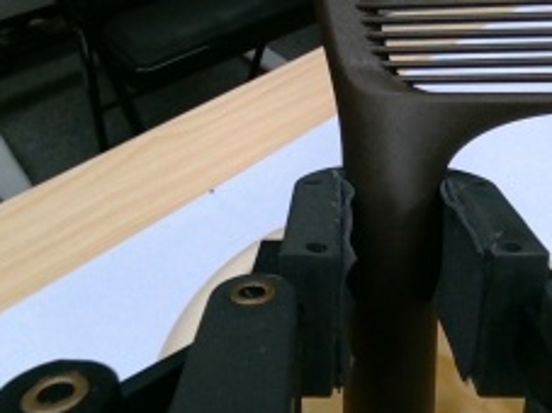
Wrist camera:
Query: Give the depth of the dark brown comb seen at <412, 120> relative to the camera. Tell me briefly.
Result: Estimated at 0.095 m.
Query: What's the distance from my viewpoint to point <57, 30>? Tell me briefly.
Result: It's roughly 1.924 m from the lens.
Query: Which is further into the scene, point <446, 280> or point <295, 100>? Tell me briefly.
Result: The more distant is point <295, 100>.
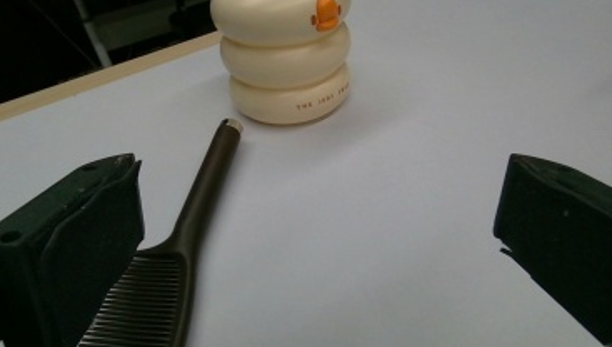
Query: Give the depth of point <516, 147> relative to the camera. Tell me briefly.
Result: Estimated at 0.248 m.
Query: What's the distance from my viewpoint to the cream holder seen at <285, 44>? Tell me briefly.
Result: It's roughly 0.239 m from the lens.
Query: Which is further into the scene, the comb seen at <192, 241> or point <162, 102>? Tell me briefly.
Result: The more distant is point <162, 102>.
